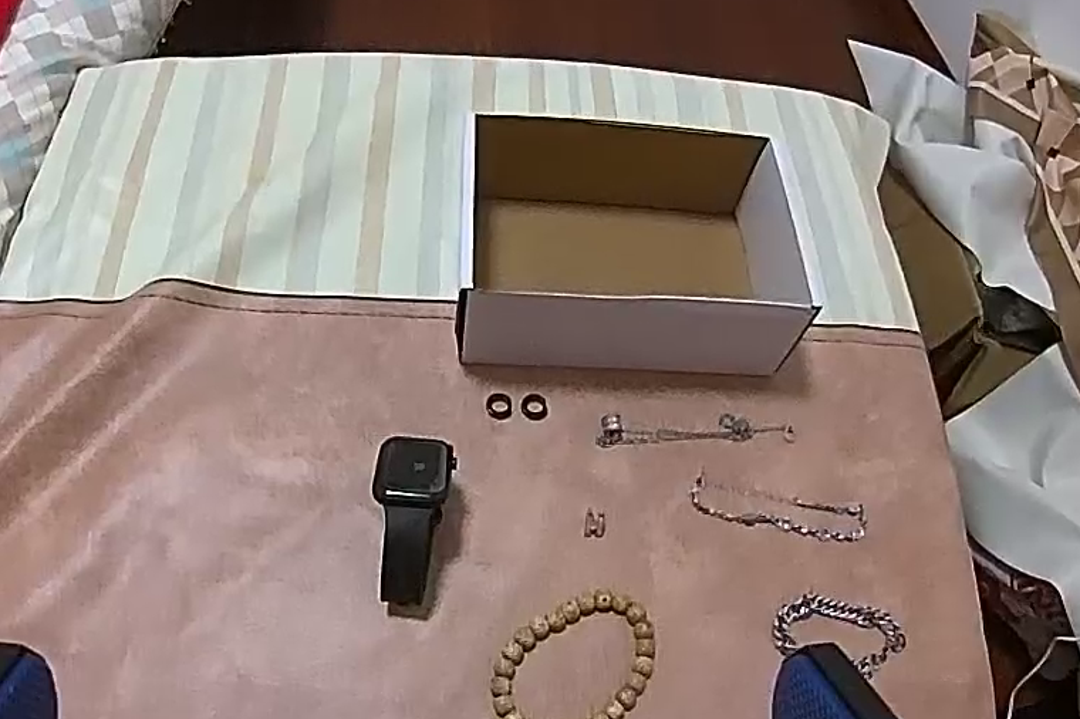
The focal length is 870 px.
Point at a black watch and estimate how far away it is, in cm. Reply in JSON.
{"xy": [415, 465], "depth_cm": 38.8}
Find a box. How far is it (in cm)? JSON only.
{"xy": [644, 247], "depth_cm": 49.9}
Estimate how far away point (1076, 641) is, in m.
0.651
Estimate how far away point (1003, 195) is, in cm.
81.2
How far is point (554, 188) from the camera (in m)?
0.508
